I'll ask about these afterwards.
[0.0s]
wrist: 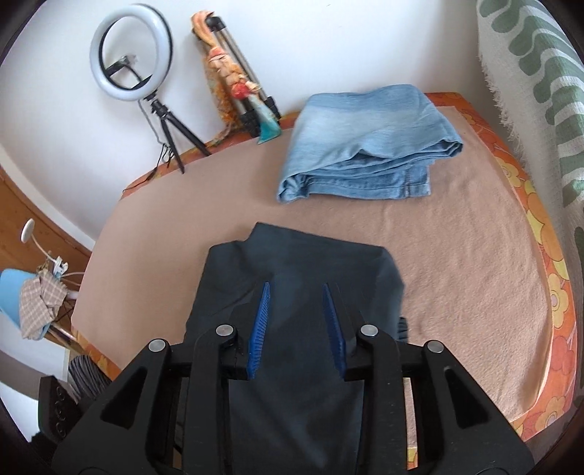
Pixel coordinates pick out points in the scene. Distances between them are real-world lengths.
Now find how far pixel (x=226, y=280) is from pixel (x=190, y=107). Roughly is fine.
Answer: 492 millimeters
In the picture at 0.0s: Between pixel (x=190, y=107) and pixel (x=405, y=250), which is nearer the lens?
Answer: pixel (x=405, y=250)
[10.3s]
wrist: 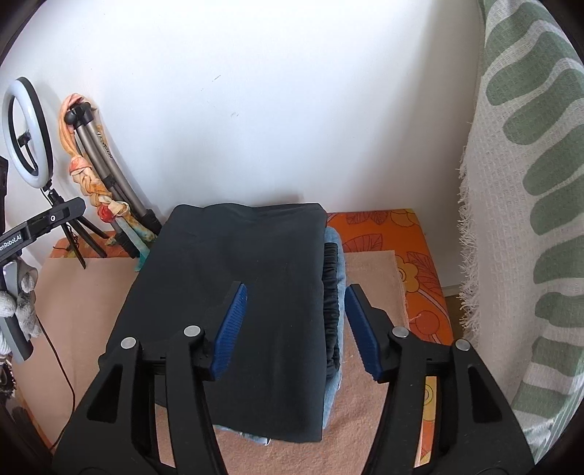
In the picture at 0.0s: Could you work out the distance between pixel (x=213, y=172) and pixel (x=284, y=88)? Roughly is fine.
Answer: 254 millimeters
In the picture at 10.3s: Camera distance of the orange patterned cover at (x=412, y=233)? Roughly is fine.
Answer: 316 millimeters
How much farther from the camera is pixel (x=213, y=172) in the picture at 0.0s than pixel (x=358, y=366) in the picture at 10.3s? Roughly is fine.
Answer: 263 millimeters
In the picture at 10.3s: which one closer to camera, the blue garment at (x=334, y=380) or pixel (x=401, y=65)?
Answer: the blue garment at (x=334, y=380)
